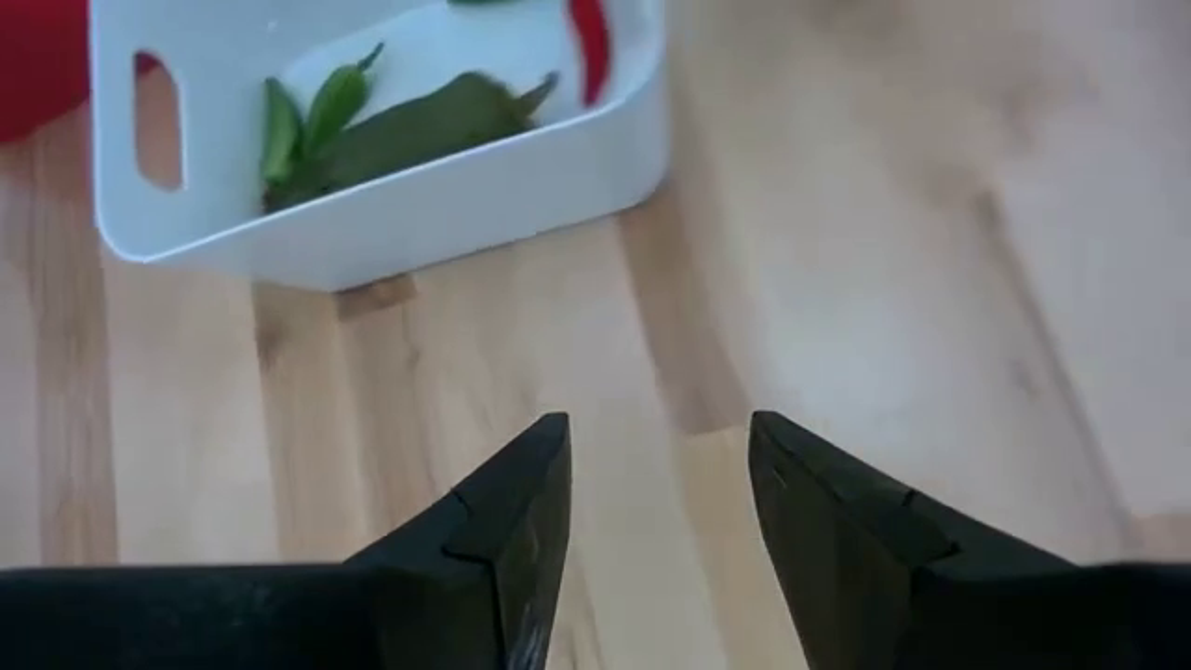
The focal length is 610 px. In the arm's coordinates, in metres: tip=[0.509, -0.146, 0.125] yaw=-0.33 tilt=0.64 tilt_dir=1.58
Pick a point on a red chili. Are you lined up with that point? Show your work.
Red chili: pixel (598, 49)
Where the gripper would land if it went straight down: (710, 466)
Gap right in the picture ~ -0.037 m
Gap up in the picture ~ 0.168 m
Picture right, in the arm's axes = (cos(yaw), sin(yaw)) = (cos(-0.33), sin(-0.33)) = (0.946, -0.324)
Picture up, in the arm's axes = (-sin(yaw), cos(yaw)) = (0.324, 0.946)
Move = gap right * picture right + gap up * picture up = -0.037 * (0.946, -0.324) + 0.168 * (0.324, 0.946) = (0.019, 0.171) m
Target = tip + move = (0.509, -0.146) + (0.019, 0.171) = (0.528, 0.025) m
Length of the move = sqrt(0.019**2 + 0.171**2) = 0.172 m
Lined up (within 0.02 m)? 0.172 >= 0.02, so no
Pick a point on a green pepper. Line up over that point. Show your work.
Green pepper: pixel (469, 114)
Where the gripper would land if it went straight down: (710, 466)
Gap right in the picture ~ -0.082 m
Gap up in the picture ~ 0.128 m
Picture right, in the arm's axes = (cos(yaw), sin(yaw)) = (cos(-0.33), sin(-0.33)) = (0.946, -0.324)
Picture up, in the arm's axes = (-sin(yaw), cos(yaw)) = (0.324, 0.946)
Move = gap right * picture right + gap up * picture up = -0.082 * (0.946, -0.324) + 0.128 * (0.324, 0.946) = (-0.036, 0.148) m
Target = tip + move = (0.509, -0.146) + (-0.036, 0.148) = (0.473, 0.002) m
Length of the move = sqrt((-0.036)**2 + 0.148**2) = 0.152 m
Already lined up (within 0.02 m)? 0.152 >= 0.02, so no
